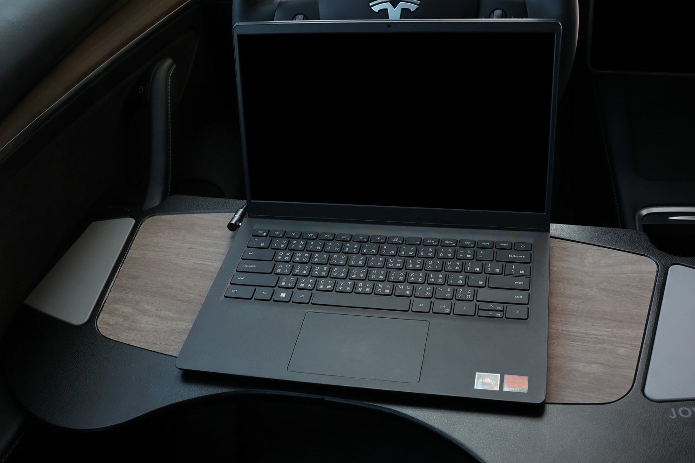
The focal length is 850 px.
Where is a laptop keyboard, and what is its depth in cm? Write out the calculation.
Location: (387, 272)
Edge pixels: (237, 266), (529, 280)
Span in the image = sqrt((529 - 237)^2 + (280 - 266)^2) = 292 px
True span ≈ 27.5 cm
Distance = focal length * true span / span in the image = 850 * 27.5 / 292 = 80.1 cm
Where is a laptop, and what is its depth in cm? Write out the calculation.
Location: (391, 210)
Edge pixels: (345, 384), (439, 22)
Span in the image = sqrt((439 - 345)^2 + (384 - 22)^2) = 374 px
True span ≈ 35.4 cm
Distance = focal length * true span / span in the image = 850 * 35.4 / 374 = 80.5 cm
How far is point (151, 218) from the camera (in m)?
0.92
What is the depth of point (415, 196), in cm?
84.1
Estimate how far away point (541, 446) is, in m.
0.66
